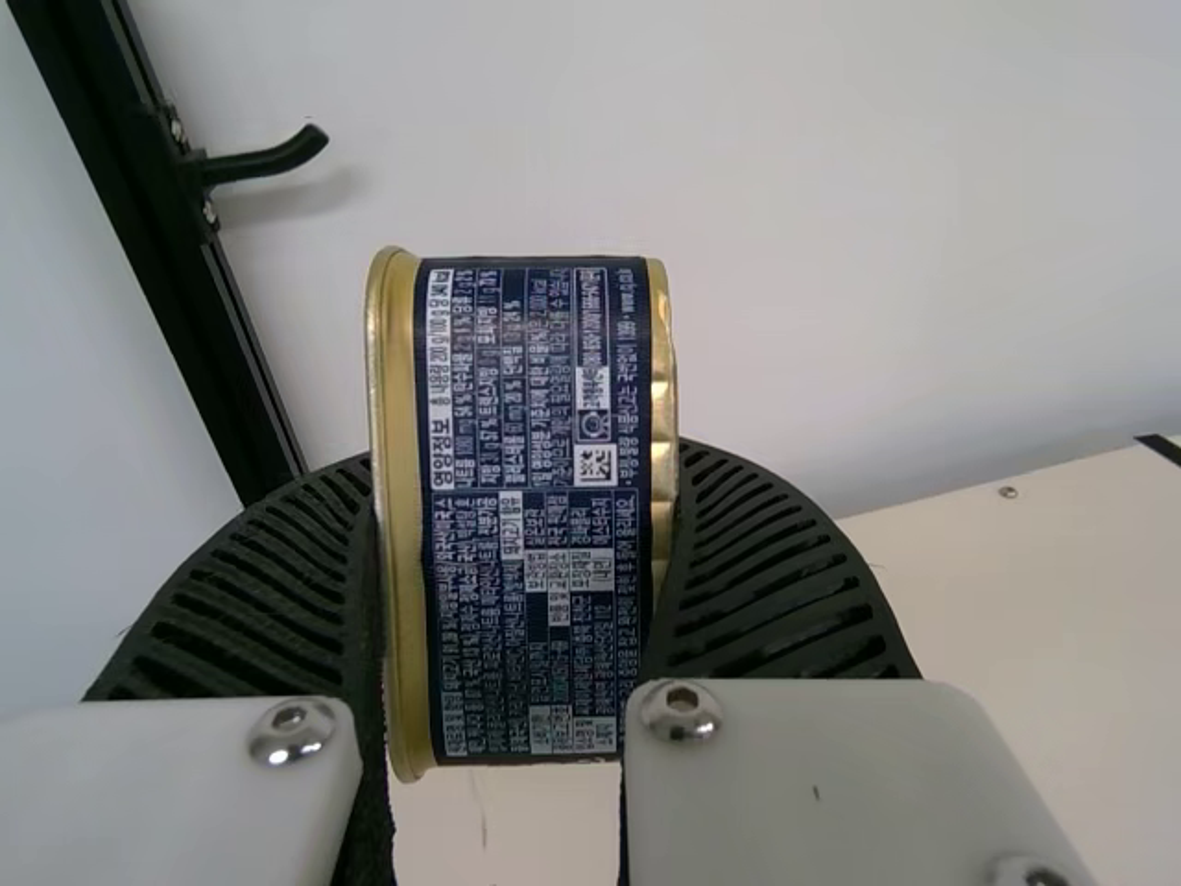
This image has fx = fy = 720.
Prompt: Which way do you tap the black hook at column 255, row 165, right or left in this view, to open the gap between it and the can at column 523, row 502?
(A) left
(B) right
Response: A

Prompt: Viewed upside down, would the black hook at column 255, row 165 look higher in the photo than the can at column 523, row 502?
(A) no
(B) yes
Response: A

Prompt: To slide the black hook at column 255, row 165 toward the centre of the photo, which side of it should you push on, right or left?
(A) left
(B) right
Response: A

